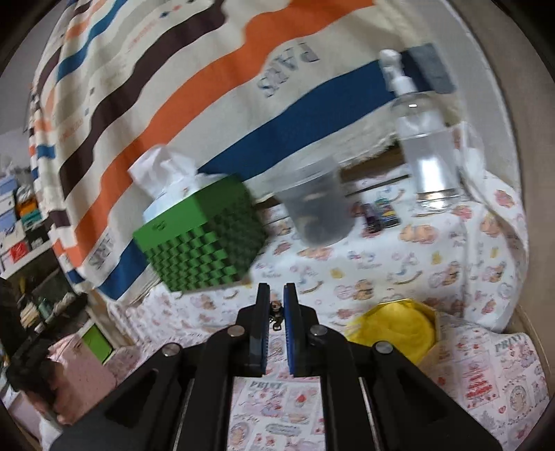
Q1. For the log: distance between the green checkered tissue box located at (205, 241) and the frosted plastic cup located at (311, 191)?
a. 235 millimeters
b. 366 millimeters
c. 150 millimeters
A1. c. 150 millimeters

Q2. How much jaw opening does the frosted plastic cup require?
a. 38 millimeters
b. 76 millimeters
A2. b. 76 millimeters

Q3. What's the camera depth reading for the frosted plastic cup?
a. 245 millimeters
b. 951 millimeters
c. 483 millimeters
A3. a. 245 millimeters

